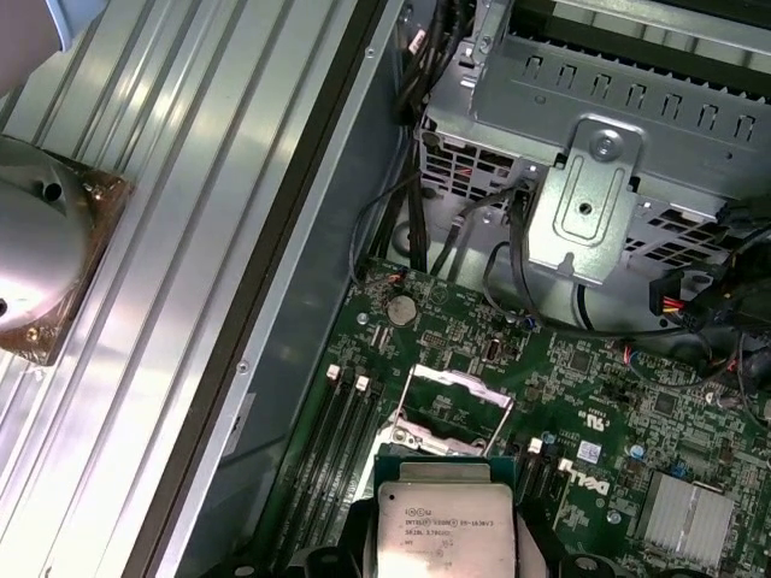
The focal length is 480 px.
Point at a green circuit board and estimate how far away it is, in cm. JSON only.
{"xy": [584, 408], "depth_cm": 31.4}
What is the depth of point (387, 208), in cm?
33.8
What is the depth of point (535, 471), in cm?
31.0
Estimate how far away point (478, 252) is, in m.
0.339
